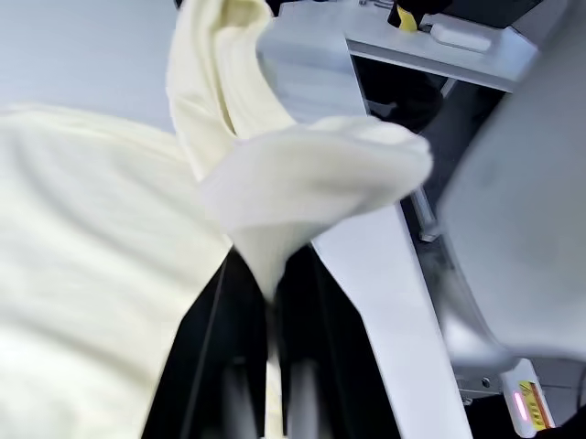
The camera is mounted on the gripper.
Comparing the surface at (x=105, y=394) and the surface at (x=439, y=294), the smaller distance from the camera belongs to the surface at (x=105, y=394).
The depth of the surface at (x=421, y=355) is 209 millimeters.
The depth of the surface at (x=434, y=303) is 261 millimeters.
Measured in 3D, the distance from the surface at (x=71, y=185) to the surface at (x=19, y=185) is 38 millimeters.
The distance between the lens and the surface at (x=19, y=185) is 229 millimeters.
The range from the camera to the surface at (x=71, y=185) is 240 millimeters.
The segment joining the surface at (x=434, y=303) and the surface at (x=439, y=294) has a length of 10 millimeters.
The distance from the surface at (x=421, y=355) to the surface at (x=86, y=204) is 293 millimeters.
